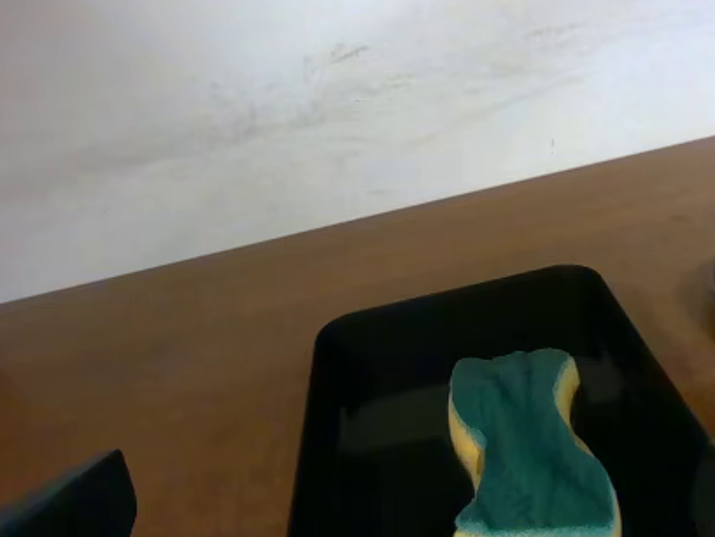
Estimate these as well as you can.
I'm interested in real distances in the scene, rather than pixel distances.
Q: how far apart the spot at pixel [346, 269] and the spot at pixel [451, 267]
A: 10.5 cm
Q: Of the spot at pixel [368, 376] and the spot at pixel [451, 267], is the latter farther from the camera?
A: yes
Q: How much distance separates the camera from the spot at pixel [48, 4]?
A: 55.4 cm
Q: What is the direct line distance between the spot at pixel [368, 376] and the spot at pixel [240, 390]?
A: 10.1 cm
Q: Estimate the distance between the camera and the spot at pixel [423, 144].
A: 59.4 cm
